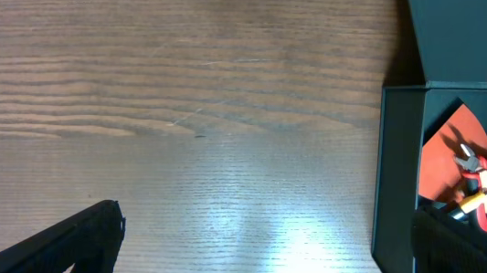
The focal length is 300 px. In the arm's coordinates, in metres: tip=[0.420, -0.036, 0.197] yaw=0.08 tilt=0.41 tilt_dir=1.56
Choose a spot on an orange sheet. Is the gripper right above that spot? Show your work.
Orange sheet: pixel (461, 131)
Spot straight below the gripper: (259, 137)
Offset right in the image ≈ 0.197 m
Offset up in the image ≈ 0.009 m
Image right, in the arm's axes = (cos(yaw), sin(yaw)) = (cos(0.08), sin(0.08)) = (0.997, 0.080)
Image up, in the arm's axes = (-sin(yaw), cos(yaw)) = (-0.080, 0.997)
Move = offset right * image right + offset up * image up = 0.197 * (0.997, 0.080) + 0.009 * (-0.080, 0.997) = (0.196, 0.025) m
New position = tip + move = (0.420, -0.036) + (0.196, 0.025) = (0.616, -0.011) m
Length of the move = sqrt(0.196^2 + 0.025^2) = 0.198 m
Lined up (within 0.02 m)? 0.198 >= 0.02, so no
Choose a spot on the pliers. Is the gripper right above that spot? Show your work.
Pliers: pixel (476, 163)
Spot straight below the gripper: (259, 137)
Offset right in the image ≈ 0.198 m
Offset up in the image ≈ -0.019 m
Image right, in the arm's axes = (cos(yaw), sin(yaw)) = (cos(0.08), sin(0.08)) = (0.997, 0.080)
Image up, in the arm's axes = (-sin(yaw), cos(yaw)) = (-0.080, 0.997)
Move = offset right * image right + offset up * image up = 0.198 * (0.997, 0.080) + (-0.019) * (-0.080, 0.997) = (0.199, -0.003) m
New position = tip + move = (0.420, -0.036) + (0.199, -0.003) = (0.619, -0.039) m
Length of the move = sqrt(0.199^2 + (-0.003)^2) = 0.199 m
Lined up (within 0.02 m)? 0.199 >= 0.02, so no
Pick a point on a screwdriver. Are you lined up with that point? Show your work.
Screwdriver: pixel (471, 201)
Spot straight below the gripper: (259, 137)
Offset right in the image ≈ 0.195 m
Offset up in the image ≈ -0.053 m
Image right, in the arm's axes = (cos(yaw), sin(yaw)) = (cos(0.08), sin(0.08)) = (0.997, 0.080)
Image up, in the arm's axes = (-sin(yaw), cos(yaw)) = (-0.080, 0.997)
Move = offset right * image right + offset up * image up = 0.195 * (0.997, 0.080) + (-0.053) * (-0.080, 0.997) = (0.199, -0.037) m
New position = tip + move = (0.420, -0.036) + (0.199, -0.037) = (0.619, -0.073) m
Length of the move = sqrt(0.199^2 + (-0.037)^2) = 0.202 m
Lined up (within 0.02 m)? 0.202 >= 0.02, so no
